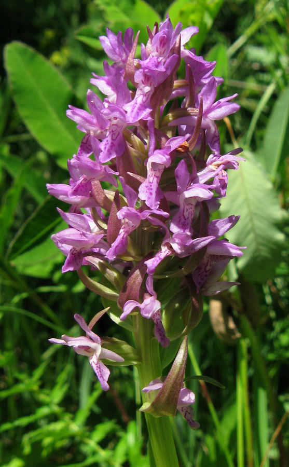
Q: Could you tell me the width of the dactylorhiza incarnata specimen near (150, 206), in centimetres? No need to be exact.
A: Approximately 4 centimetres.
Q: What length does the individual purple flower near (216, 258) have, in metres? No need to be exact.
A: 0.02 metres.
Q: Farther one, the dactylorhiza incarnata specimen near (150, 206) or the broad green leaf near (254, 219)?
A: It would be the broad green leaf.
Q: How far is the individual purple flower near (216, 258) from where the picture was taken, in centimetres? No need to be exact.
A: That's 14 centimetres.
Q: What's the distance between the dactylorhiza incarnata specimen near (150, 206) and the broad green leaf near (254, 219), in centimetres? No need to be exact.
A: ~6 centimetres
